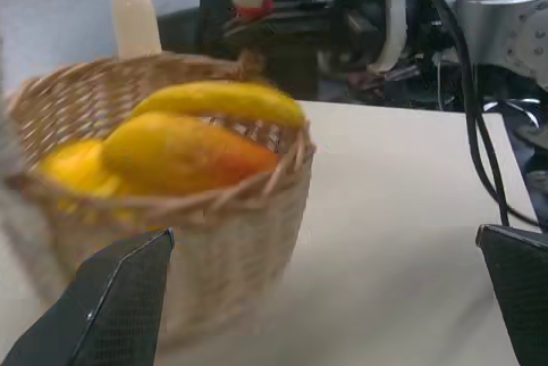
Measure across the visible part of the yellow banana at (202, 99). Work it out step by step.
Physical size ≈ 9.7 cm
Edge pixels: (149, 96), (299, 107)
Size in pixels = √((299 - 149)² + (107 - 96)²) = 150 px
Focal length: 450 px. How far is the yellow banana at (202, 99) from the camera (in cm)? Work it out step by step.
Depth = focal length × physical size / size in pixels = 450 × 9.7 / 150 = 29.1 cm
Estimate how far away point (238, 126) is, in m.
0.317
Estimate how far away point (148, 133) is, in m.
0.255
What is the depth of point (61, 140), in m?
0.336
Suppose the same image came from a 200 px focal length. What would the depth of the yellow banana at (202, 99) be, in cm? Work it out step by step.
Depth = focal length × physical size / size in pixels = 200 × 9.7 / 150 = 12.9 cm
